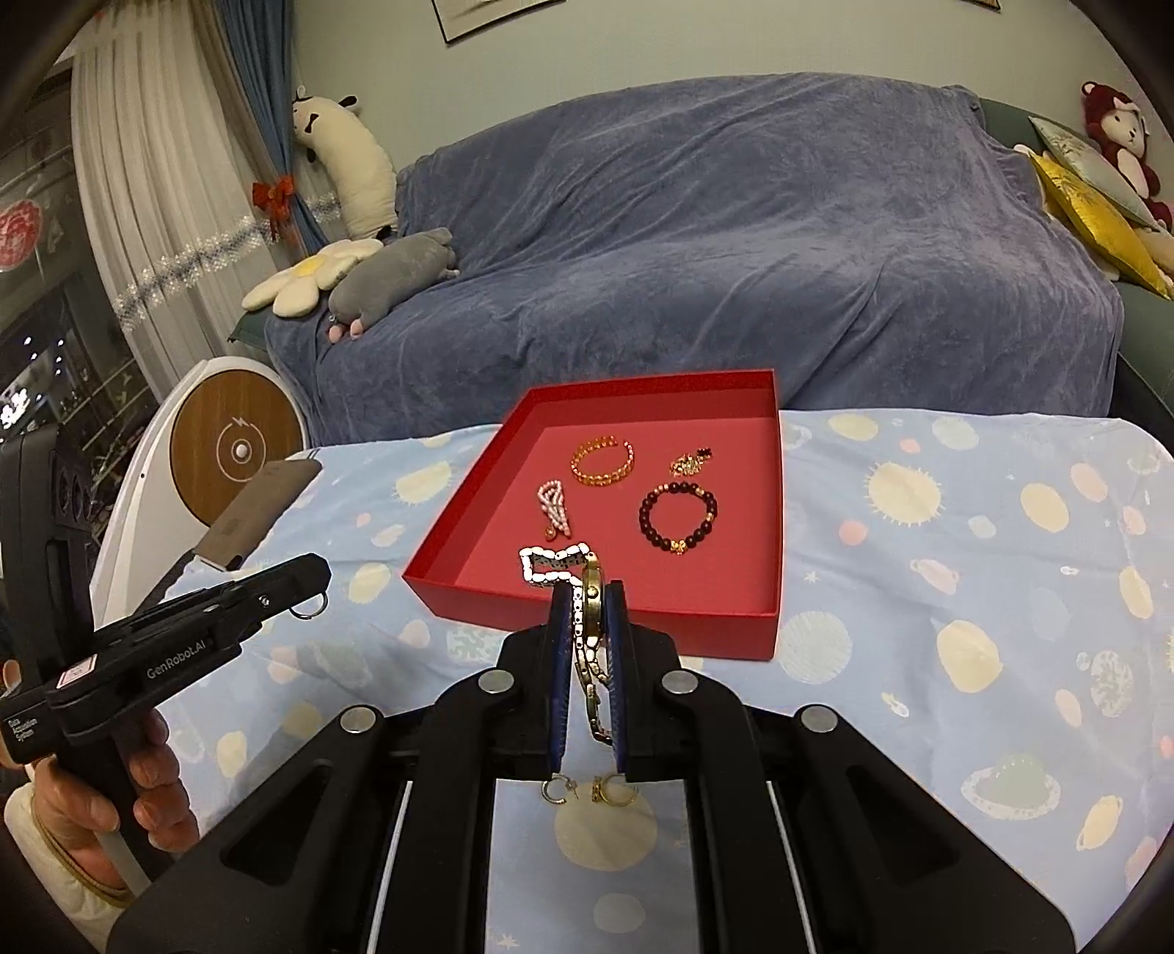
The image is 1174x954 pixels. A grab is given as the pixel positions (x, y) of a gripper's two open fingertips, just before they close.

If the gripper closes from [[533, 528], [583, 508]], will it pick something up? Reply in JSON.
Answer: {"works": true}

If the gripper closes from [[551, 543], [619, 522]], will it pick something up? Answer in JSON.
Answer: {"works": false, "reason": "misses"}

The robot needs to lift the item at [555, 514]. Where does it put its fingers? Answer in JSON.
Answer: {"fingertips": [[517, 520], [591, 495]]}

